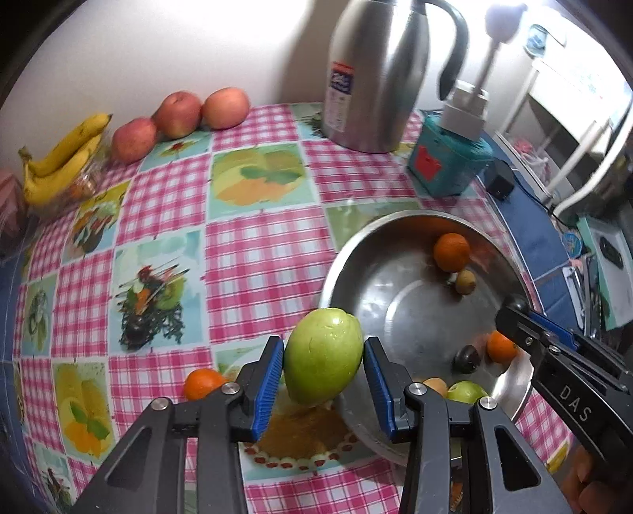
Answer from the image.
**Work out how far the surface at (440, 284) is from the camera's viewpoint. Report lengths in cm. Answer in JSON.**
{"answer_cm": 22.6}

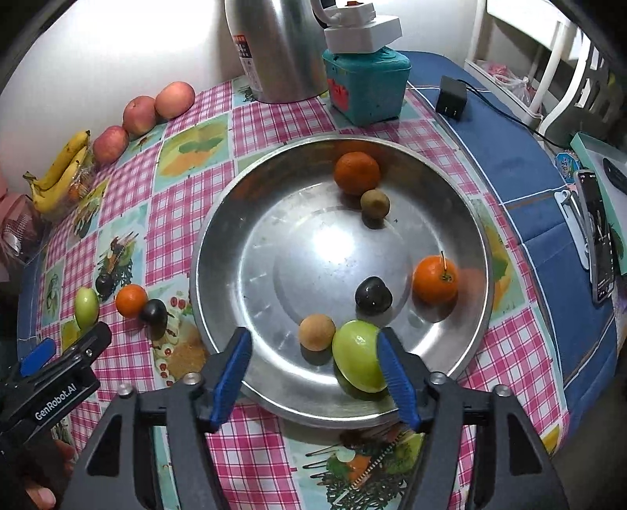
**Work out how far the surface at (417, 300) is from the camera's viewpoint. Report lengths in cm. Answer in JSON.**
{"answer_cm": 17.7}

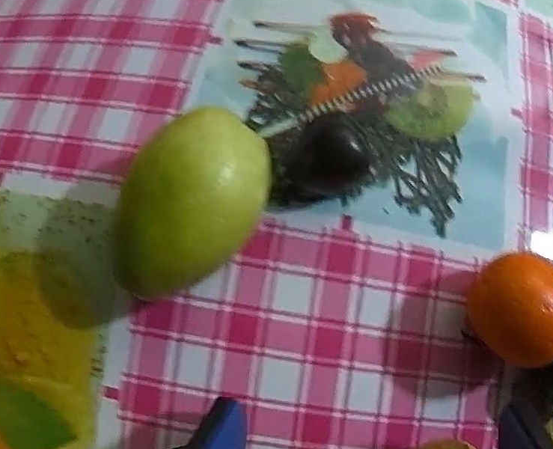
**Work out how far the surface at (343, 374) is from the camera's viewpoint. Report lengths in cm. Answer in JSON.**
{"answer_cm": 13.3}

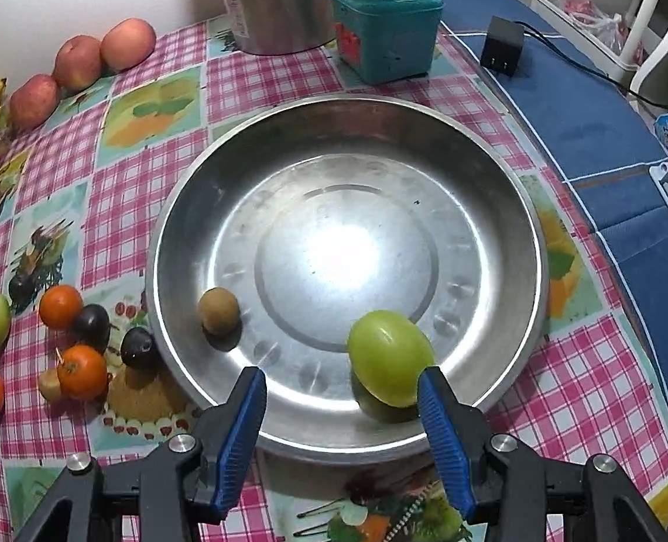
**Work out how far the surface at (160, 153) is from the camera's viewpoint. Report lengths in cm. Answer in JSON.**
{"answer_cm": 27.8}

